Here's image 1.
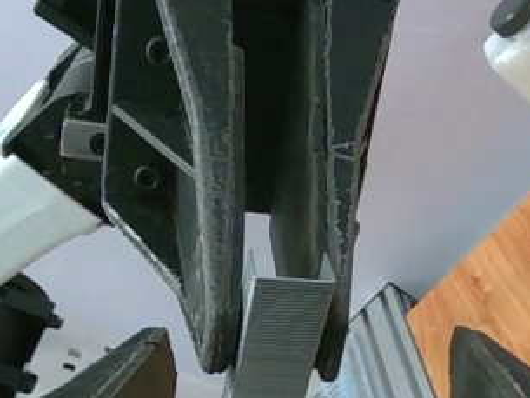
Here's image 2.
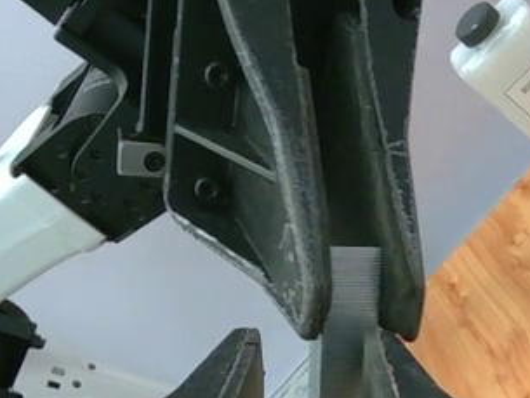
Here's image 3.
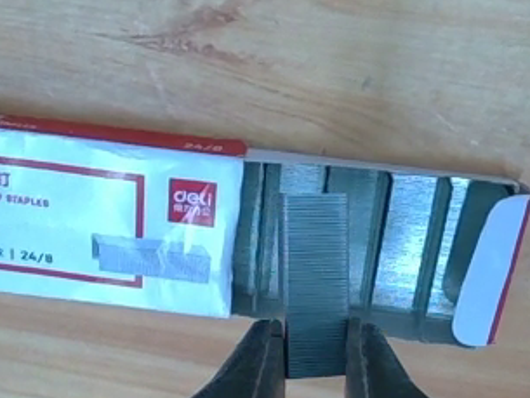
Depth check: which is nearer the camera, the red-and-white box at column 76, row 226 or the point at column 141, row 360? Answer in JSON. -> {"estimate": "red-and-white box at column 76, row 226"}
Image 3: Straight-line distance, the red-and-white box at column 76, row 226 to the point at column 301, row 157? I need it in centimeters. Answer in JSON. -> {"estimate_cm": 5.1}
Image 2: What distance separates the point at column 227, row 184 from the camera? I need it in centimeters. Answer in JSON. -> {"estimate_cm": 20.5}
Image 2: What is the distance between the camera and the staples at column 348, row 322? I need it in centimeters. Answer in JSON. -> {"estimate_cm": 14.6}
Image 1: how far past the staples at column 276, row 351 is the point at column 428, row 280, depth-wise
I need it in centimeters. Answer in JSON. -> {"estimate_cm": 71.5}
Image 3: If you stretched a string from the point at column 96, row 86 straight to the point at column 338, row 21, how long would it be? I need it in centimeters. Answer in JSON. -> {"estimate_cm": 5.3}
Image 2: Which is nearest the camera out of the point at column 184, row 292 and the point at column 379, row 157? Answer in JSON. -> {"estimate": "point at column 379, row 157"}
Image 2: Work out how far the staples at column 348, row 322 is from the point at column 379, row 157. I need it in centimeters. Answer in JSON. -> {"estimate_cm": 3.6}
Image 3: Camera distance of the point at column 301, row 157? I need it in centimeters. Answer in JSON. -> {"estimate_cm": 16.3}
